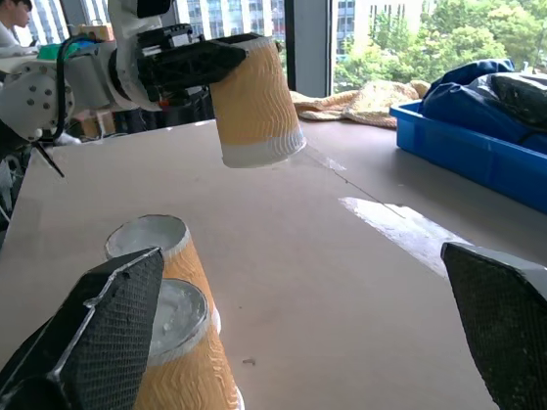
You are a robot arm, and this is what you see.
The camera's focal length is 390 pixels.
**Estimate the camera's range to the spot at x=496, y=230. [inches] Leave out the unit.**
14.5

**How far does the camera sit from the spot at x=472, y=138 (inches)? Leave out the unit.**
16.8

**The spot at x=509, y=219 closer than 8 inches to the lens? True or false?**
False

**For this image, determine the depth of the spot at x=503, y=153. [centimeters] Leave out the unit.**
39.5

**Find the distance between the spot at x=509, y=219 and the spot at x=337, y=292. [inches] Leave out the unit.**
8.1

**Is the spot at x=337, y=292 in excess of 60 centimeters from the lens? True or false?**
False

